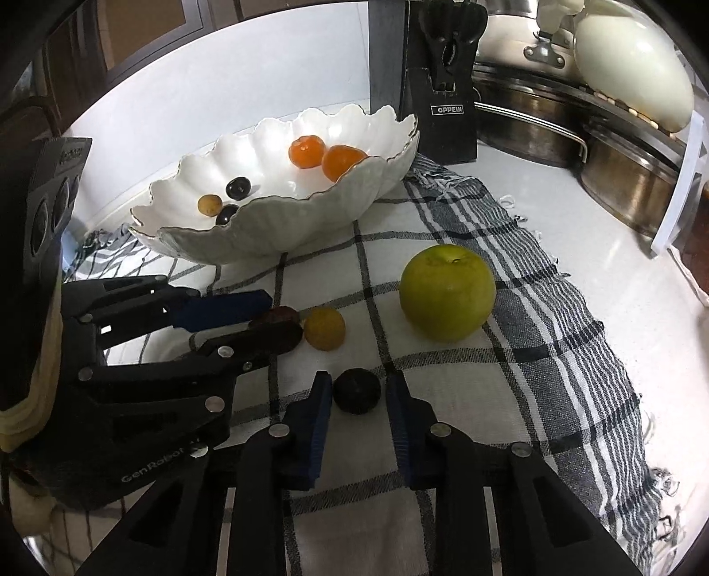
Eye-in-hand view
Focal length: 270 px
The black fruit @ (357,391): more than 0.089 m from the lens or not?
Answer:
yes
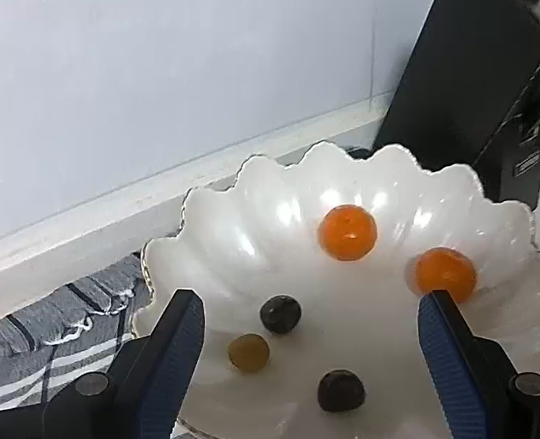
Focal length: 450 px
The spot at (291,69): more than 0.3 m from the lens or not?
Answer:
yes
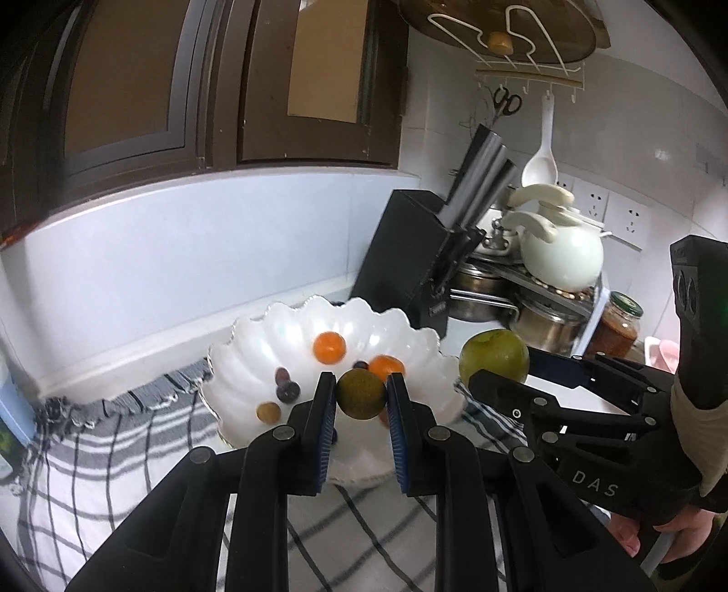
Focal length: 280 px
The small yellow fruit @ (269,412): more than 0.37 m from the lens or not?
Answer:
no
